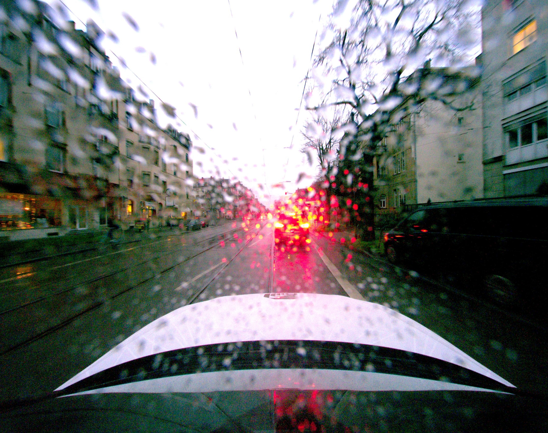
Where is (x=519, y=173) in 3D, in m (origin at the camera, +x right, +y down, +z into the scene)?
(14.57, -2.46, 12.36)

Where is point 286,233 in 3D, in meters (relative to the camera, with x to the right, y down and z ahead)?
(0.45, 0.90, 10.43)

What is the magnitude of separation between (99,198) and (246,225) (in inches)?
1347

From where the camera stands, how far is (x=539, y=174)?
1139 centimetres

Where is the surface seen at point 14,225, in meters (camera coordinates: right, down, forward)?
(-20.55, 0.78, 15.98)

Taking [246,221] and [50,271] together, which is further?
[246,221]

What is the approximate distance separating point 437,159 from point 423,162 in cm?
152

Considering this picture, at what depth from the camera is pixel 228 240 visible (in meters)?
13.1

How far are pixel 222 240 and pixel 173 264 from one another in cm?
591

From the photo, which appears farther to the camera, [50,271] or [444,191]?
[444,191]

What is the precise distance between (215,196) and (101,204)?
4340cm

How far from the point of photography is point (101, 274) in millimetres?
5821

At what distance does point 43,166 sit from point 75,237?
6.26m

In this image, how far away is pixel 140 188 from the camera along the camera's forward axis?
26222mm

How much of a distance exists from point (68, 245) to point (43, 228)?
6905 millimetres

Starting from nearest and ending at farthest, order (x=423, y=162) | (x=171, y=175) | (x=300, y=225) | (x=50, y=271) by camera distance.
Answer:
(x=50, y=271)
(x=300, y=225)
(x=423, y=162)
(x=171, y=175)

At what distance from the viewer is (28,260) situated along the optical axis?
828 centimetres

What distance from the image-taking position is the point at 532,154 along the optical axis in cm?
1181

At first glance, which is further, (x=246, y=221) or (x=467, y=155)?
(x=246, y=221)

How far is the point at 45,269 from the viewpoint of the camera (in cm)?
683

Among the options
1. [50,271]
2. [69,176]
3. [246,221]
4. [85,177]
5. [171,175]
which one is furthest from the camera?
[246,221]

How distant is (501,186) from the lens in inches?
523

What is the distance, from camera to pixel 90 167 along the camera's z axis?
19297 mm
